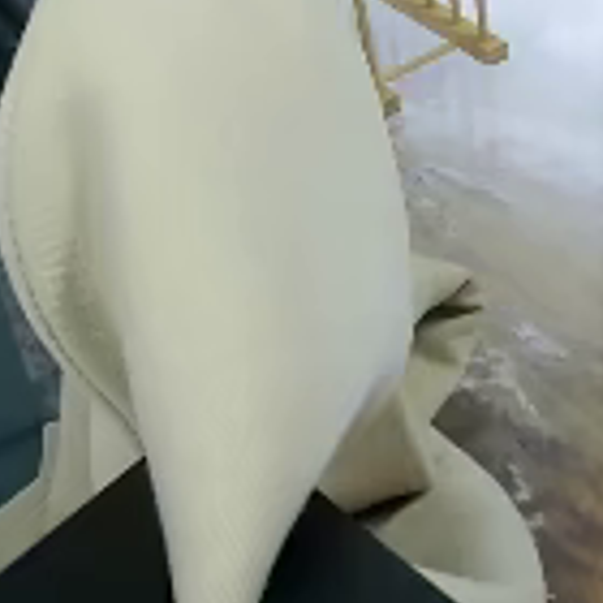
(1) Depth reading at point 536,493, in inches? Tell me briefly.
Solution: Approximately 20.4 inches.
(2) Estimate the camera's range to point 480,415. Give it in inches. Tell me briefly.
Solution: About 22.2 inches.
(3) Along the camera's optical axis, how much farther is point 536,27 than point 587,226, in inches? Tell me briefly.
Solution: About 8.2 inches.
